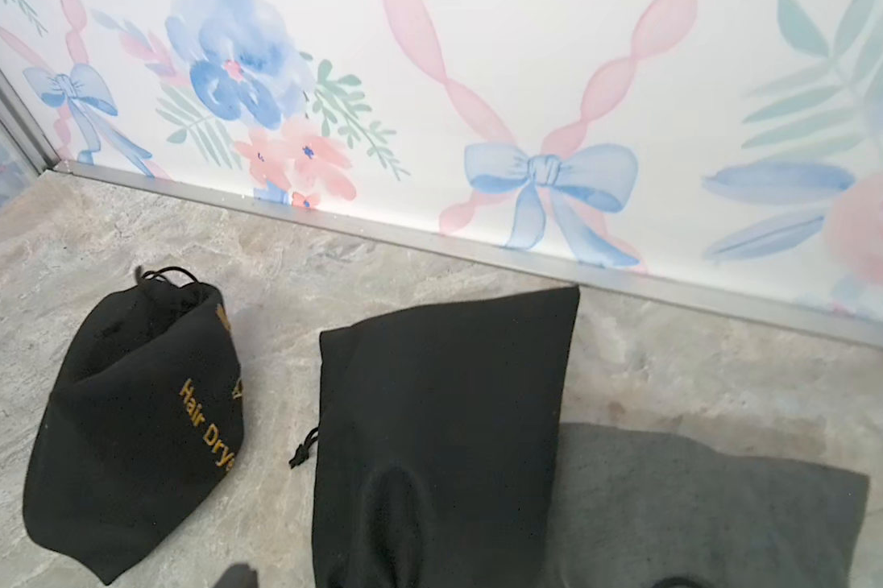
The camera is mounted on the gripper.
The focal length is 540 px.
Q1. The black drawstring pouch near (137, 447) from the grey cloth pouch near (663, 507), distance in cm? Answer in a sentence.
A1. The straight-line distance between the black drawstring pouch near (137, 447) and the grey cloth pouch near (663, 507) is 31.0 centimeters.

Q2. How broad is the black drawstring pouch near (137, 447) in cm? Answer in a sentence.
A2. The true width of the black drawstring pouch near (137, 447) is 13.1 centimeters.

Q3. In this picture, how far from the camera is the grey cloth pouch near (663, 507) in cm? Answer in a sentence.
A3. The camera's distance to the grey cloth pouch near (663, 507) comes out to 29.8 centimeters.

